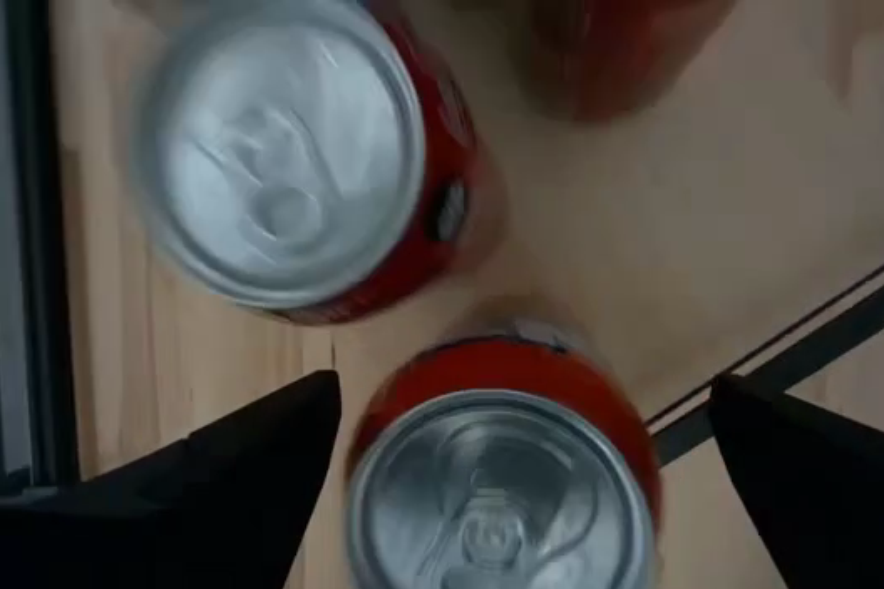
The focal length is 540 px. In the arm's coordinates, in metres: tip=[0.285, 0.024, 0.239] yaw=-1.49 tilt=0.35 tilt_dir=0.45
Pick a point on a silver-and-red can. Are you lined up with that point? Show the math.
Silver-and-red can: pixel (312, 161)
Where the gripper would land: (548, 325)
Error right in the image ≈ -0.035 m
Error up in the image ≈ 0.044 m
Image right, in the arm's axes = (cos(yaw), sin(yaw)) = (cos(-1.49), sin(-1.49)) = (0.081, -0.997)
Image up, in the arm's axes = (-sin(yaw), cos(yaw)) = (0.997, 0.081)
Move = error right × image right + error up × image up = -0.035 × (0.081, -0.997) + 0.044 × (0.997, 0.081) = (0.041, 0.038) m
Goal = tip + move = (0.285, 0.024) + (0.041, 0.038) = (0.326, 0.062) m
Length of the move = √(0.041² + 0.038²) = 0.056 m
Lined up (within 0.02 m)? 0.056 ≥ 0.02, so no
